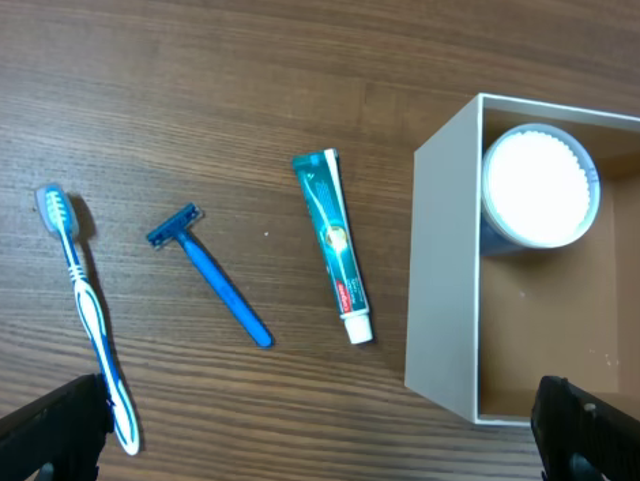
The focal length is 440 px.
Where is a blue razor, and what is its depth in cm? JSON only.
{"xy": [210, 275], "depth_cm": 30.2}
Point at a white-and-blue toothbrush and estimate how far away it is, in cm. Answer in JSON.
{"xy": [90, 315], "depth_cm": 29.1}
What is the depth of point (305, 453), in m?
0.310
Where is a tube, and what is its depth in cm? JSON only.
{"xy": [334, 248], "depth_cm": 31.6}
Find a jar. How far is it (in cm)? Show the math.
Location: (541, 184)
Opposite edges: (541, 124), (541, 248)
Size in pixels = 248 - 124 = 124 px
True size ≈ 7.9 cm
Distance from the camera = focal length × true size / size in pixels = 440 × 7.9 / 124 = 28.0 cm
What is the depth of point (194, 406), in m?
0.303
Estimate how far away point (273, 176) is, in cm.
33.5
